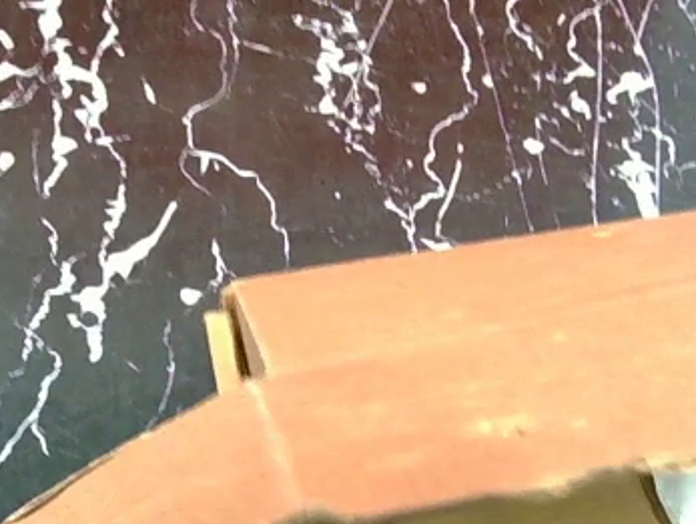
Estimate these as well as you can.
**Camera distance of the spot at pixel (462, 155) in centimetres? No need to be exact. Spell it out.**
Twenty-nine centimetres.

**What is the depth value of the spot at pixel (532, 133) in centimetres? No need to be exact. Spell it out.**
Thirty centimetres.

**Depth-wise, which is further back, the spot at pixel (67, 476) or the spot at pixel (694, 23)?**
The spot at pixel (694, 23).

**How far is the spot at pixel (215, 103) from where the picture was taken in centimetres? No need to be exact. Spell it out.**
Thirty centimetres.

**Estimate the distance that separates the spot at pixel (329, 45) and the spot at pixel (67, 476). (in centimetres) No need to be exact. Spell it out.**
Twenty centimetres.

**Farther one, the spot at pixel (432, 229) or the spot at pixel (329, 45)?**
The spot at pixel (329, 45).

